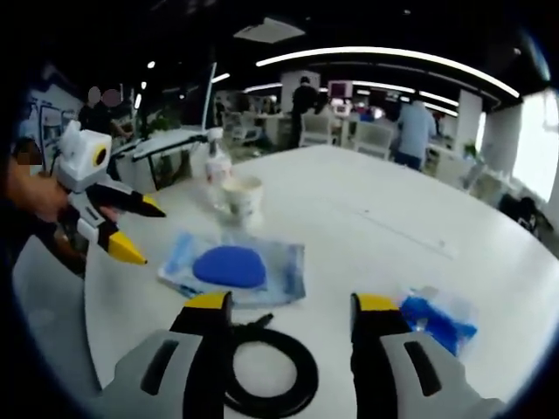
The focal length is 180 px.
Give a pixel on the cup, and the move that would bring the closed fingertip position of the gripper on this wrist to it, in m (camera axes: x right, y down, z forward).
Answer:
(243, 200), offset (-0.085, -0.075, 0.176)

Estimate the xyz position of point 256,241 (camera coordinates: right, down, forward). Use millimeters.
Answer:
(-50, 48, 296)

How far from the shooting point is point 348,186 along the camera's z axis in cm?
52.0

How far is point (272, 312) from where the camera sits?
0.200 meters

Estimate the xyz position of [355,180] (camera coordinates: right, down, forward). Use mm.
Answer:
(220, -104, 567)

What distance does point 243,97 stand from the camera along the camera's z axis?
4.604m

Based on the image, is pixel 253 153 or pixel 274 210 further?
pixel 253 153

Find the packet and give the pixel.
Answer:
(232, 267)

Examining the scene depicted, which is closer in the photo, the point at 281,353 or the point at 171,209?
the point at 281,353

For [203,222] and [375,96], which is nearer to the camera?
[203,222]

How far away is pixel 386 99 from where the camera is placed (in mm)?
2374

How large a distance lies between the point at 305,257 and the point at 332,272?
50mm

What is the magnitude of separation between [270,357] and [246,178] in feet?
0.989

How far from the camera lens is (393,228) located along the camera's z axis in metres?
0.345

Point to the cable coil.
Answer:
(261, 375)

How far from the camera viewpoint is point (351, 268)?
0.260m

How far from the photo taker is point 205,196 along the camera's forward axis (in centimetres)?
45.0

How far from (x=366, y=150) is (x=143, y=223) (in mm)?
2607

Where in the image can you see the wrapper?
(436, 319)

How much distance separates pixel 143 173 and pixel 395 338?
177.5 cm

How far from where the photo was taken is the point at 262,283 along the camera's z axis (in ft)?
0.746
